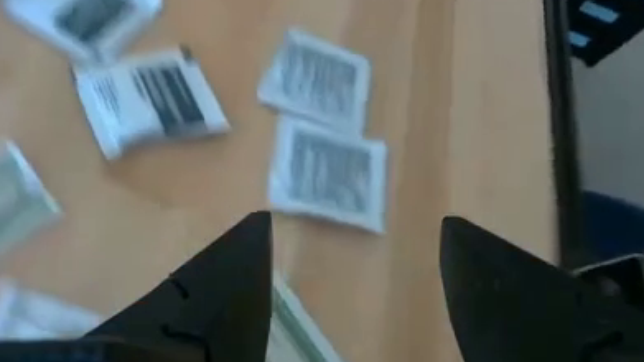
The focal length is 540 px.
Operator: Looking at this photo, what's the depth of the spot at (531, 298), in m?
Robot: 0.073 meters.
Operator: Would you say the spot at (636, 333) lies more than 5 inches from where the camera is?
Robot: No.
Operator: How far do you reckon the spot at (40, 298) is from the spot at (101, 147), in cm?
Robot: 6.4 centimeters.
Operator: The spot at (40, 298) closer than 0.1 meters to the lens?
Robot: No.
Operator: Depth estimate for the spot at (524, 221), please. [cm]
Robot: 28.8 centimeters.
